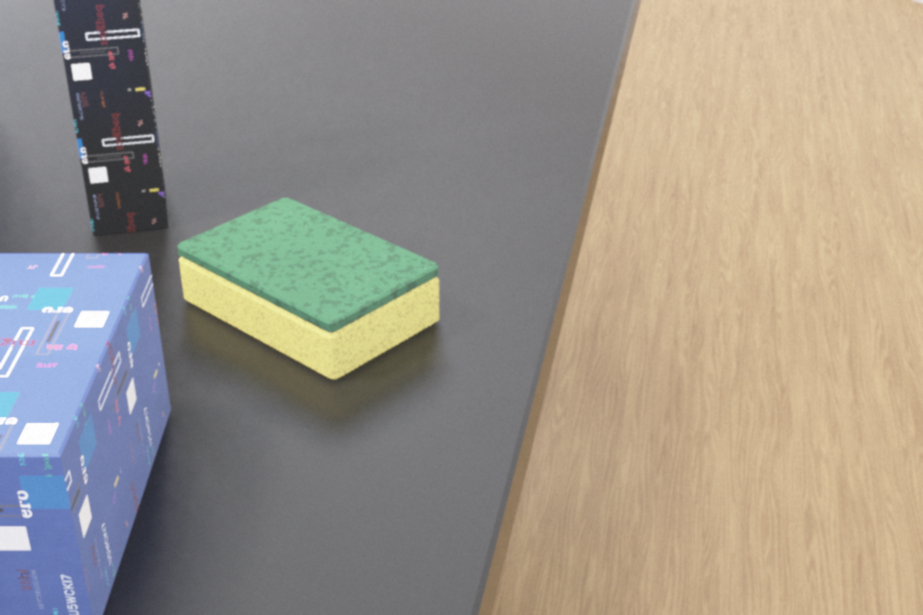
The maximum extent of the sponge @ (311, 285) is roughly 4.4 inches.
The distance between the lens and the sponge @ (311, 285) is 21.6 inches.
